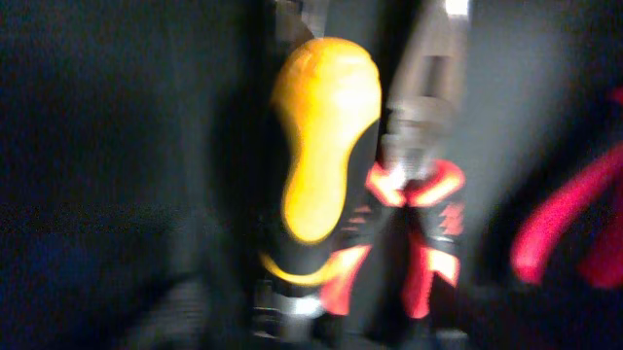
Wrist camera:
<question>Say whether I should move up or down, in my camera's view, to point at the yellow-handled screwdriver at pixel 319,146.</question>
<answer>up</answer>
